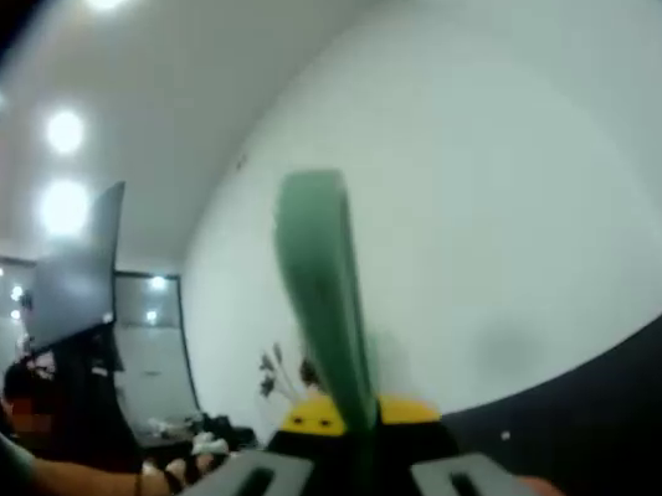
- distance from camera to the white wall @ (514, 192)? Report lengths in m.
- around 0.474 meters
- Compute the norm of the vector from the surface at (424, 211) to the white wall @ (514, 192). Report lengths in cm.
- around 24.1 centimeters
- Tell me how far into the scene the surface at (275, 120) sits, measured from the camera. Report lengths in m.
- around 1.365 meters
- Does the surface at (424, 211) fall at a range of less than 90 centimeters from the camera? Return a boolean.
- true
